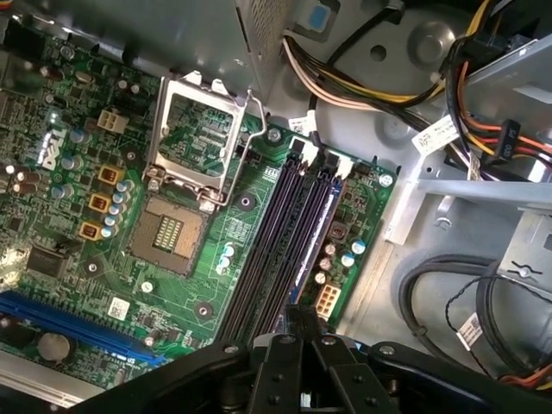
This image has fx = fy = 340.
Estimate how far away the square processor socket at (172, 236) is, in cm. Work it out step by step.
Physical span ≈ 4.0 cm
Opposite edges: (137, 224), (199, 246)
Span in pixels = √((199 − 137)² + (246 − 224)²) = 66 px
Distance from the camera = focal length × physical span / span in pixels = 340 × 4.0 / 66 = 20.6 cm
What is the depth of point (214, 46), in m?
0.126
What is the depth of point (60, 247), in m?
0.204
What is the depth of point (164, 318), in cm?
21.7
